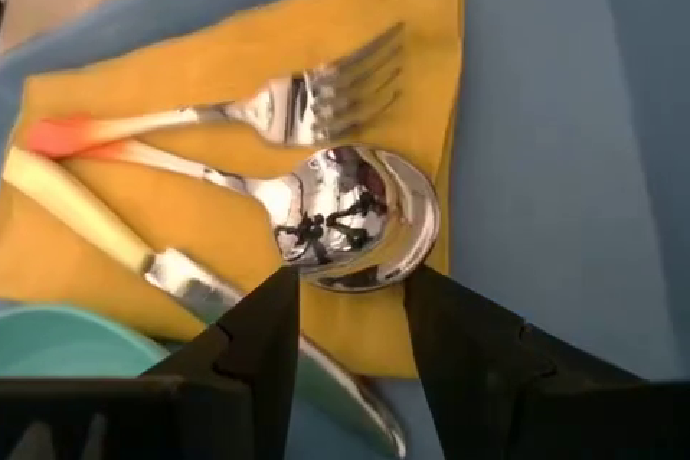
Q1. Is it the fork at [319, 85] or the knife at [90, 215] that's closer to the gripper fingers?
A1. The fork is the nearer one.

Q2. With depth held fixed, what translation aligns the gripper with the yellow napkin at [203, 41]?
A2. That's 5.1 centimeters left and 5.1 centimeters up.

Q3. How far does the TCP still need to travel forward to reach the level of the spoon at [363, 215]?
A3. About 1.8 centimeters.

Q4. how far till the fingertips are even with the yellow napkin at [203, 41]
A4. Roughly 9.8 centimeters.

Q5. In the gripper frame, what's the up/down move from the current aim to the spoon at [363, 215]?
A5. 1.0 centimeters up.

Q6. How far left or right of the fingertips is the spoon at [363, 215]?
A6. Roughly 0.5 centimeters right.

